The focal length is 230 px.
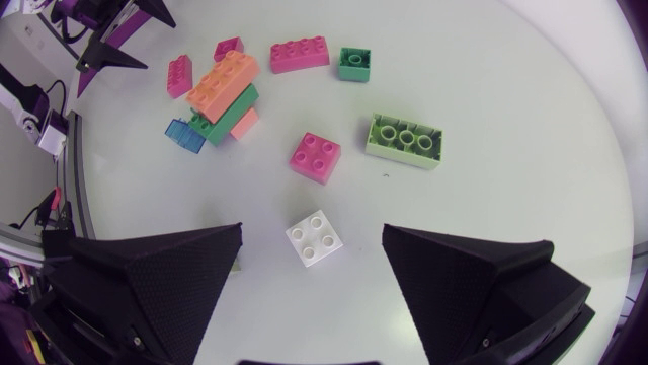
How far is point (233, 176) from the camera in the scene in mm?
206

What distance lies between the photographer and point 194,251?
6.8cm

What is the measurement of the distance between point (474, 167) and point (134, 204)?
0.370 meters

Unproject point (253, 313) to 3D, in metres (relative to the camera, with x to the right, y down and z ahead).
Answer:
(-0.052, 0.120, 0.162)

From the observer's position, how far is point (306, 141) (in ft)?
0.601

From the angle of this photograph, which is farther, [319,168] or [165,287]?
[319,168]

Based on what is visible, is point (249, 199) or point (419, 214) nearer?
point (419, 214)

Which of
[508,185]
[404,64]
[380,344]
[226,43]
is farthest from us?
[226,43]

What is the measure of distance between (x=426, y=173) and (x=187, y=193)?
0.227 meters

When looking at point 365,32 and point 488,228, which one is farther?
point 365,32

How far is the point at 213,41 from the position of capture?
28.8 centimetres

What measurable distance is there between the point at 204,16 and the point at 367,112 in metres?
0.371

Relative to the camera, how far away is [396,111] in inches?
8.19

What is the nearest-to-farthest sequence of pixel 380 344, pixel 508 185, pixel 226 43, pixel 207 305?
pixel 207 305, pixel 380 344, pixel 508 185, pixel 226 43

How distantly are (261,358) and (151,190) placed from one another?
0.686ft

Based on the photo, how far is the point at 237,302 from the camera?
0.546 feet

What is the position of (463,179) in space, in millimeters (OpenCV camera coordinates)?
(133, 8, 178)

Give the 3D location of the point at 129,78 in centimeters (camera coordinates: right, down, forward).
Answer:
(-35.5, -17.5, 30.5)

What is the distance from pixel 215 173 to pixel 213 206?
0.032 meters

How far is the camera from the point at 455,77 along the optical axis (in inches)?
8.48

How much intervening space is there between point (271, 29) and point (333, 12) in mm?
92

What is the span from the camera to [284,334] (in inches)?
6.06

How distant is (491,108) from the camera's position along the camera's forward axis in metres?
0.197
